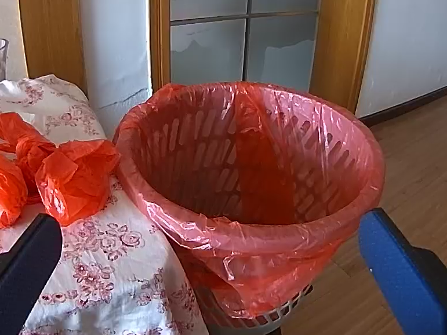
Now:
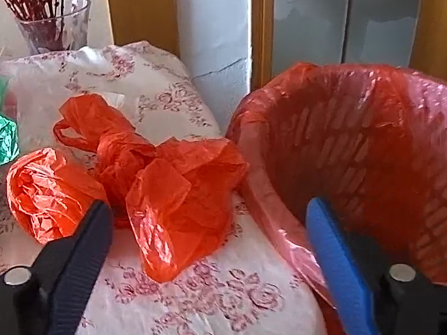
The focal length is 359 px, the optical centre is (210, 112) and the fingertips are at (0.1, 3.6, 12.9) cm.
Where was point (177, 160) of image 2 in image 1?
[69, 152]
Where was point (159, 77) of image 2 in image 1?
[62, 102]
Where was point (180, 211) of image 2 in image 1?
[71, 183]
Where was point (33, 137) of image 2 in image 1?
out of view
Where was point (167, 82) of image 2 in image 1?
[68, 104]
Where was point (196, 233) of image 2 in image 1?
[83, 197]
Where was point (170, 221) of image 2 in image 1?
[64, 188]
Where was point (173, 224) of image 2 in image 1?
[66, 191]
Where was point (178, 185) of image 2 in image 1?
[69, 166]
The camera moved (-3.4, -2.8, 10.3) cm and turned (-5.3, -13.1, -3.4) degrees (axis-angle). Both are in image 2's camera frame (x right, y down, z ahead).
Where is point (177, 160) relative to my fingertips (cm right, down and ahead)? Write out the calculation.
Same point in image 1: (69, 152)
Lens distortion: small
With the camera's turn undone = (69, 152) rotated by (5.3, 13.1, 3.4) degrees = (157, 112)
Shift in y = 112 − 160 = -48 px
Pixels from centre = 112 − 112 = 0 px
Depth = (focal length × move down − pixels from centre × move ahead) / shift = (359 × (-2.8) − 0 × 10.3) / (-48) = (-1005.2 − 0) / (-48) = -1005.2 / (-48) = 20.9 cm
Right of the camera = (x − centre x) × depth / focal length = (177 − 210) × 20.9 / 359 = -1.9 cm
Down from the camera = (y − centre y) × depth / focal length = (160 − 112) × 20.9 / 359 = 2.8 cm
From the fingertips = (right, down, depth) − fingertips = (-1.9, 2.8, 20.9) − (0.1, 3.6, 12.9) = (-2.0, -0.8, 8.0) cm
Between the fingers? no
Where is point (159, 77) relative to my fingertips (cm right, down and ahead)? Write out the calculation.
Same point in image 1: (62, 102)
Lens distortion: too large to triangulate
Depth ≈ 36.7 cm
Right of the camera = (x − centre x) × depth / focal length = (159 − 210) × 36.7 / 359 = -5.2 cm
Down from the camera = (y − centre y) × depth / focal length = (77 − 112) × 36.7 / 359 = -3.6 cm
From the fingertips = (right, down, depth) − fingertips = (-5.2, -3.6, 36.7) − (0.1, 3.6, 12.9) = (-5.3, -7.2, 23.8) cm
Between the fingers? no
